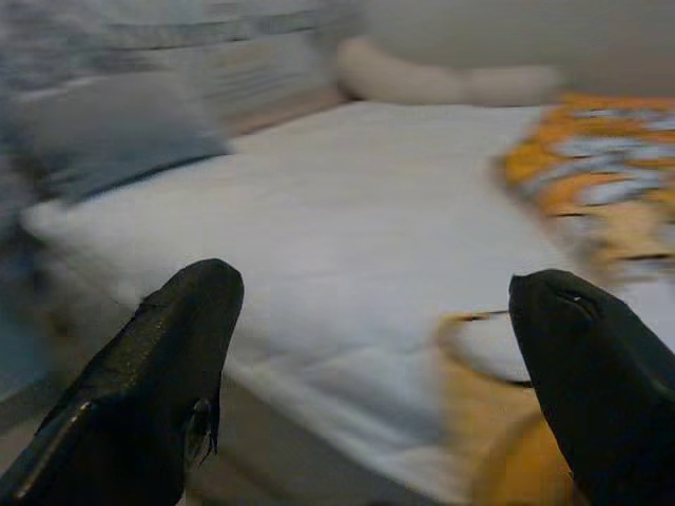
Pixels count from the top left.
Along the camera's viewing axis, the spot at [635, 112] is 105.8 centimeters out.
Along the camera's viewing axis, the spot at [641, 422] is 6.1 centimeters out.
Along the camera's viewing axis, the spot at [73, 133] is 83.6 centimeters out.
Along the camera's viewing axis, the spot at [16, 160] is 86.5 centimeters out.
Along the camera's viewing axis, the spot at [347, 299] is 47.7 centimeters out.
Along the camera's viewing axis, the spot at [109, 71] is 97.1 centimeters out.
